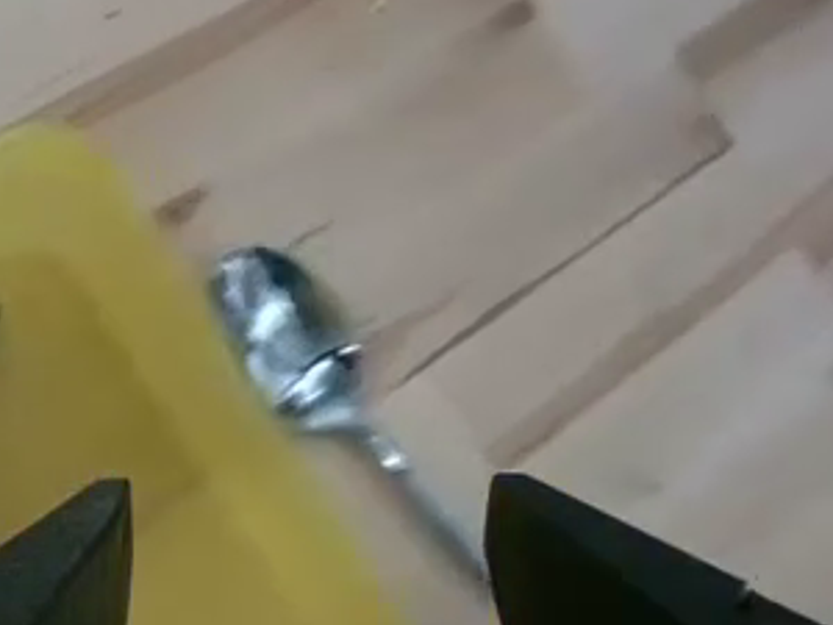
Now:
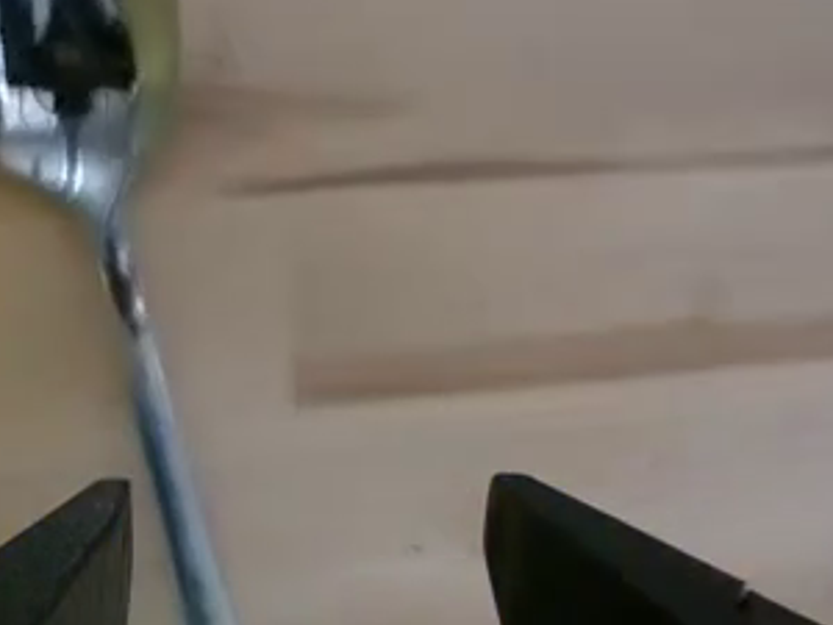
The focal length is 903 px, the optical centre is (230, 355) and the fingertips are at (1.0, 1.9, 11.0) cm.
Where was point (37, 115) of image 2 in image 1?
[317, 389]
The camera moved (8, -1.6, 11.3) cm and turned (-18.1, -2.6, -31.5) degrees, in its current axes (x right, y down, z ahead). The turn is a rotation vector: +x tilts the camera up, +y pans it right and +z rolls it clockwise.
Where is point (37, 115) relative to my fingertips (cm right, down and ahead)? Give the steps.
Same point in image 1: (317, 389)
Lens distortion: small
Without the rotation = (317, 389) rotated by (18.1, 2.6, 31.5) degrees = (407, 166)
Disparity in x = 407 - 37 = 370 px
Pixels from centre = 407 - 230 = 177 px
Depth = (focal length * move right - pixels from centre * move ahead) / disparity = (903 * 8 - 177 * 11.3) / 370 = (7224 - 2000.1) / 370 = 5223.9 / 370 = 14.1 cm
Right of the camera = (x - centre x) * depth / focal length = (37 - 230) * 14.1 / 903 = -3.0 cm
Down from the camera = (y - centre y) * depth / focal length = (115 - 355) * 14.1 / 903 = -3.7 cm
From the fingertips = (right, down, depth) - fingertips = (-3.0, -3.7, 14.1) - (1.0, 1.9, 11.0) = (-4.0, -5.6, 3.1) cm
Between the fingers? no
